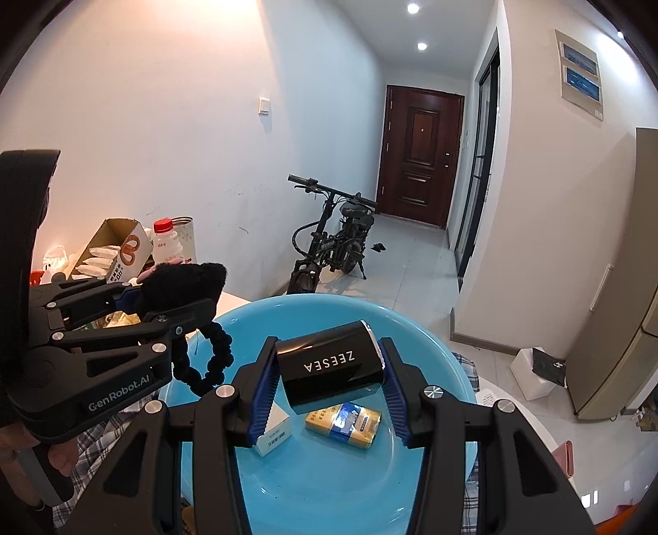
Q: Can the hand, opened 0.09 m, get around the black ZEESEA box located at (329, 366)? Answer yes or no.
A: Yes
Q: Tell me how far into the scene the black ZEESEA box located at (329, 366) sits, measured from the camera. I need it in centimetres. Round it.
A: Around 9 cm
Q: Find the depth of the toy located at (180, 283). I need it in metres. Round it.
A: Around 0.13 m
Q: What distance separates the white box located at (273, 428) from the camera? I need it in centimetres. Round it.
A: Around 23 cm
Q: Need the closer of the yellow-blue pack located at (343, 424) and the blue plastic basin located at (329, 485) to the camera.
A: The blue plastic basin
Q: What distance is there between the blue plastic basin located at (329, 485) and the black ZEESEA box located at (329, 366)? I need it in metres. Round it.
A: Around 0.23 m
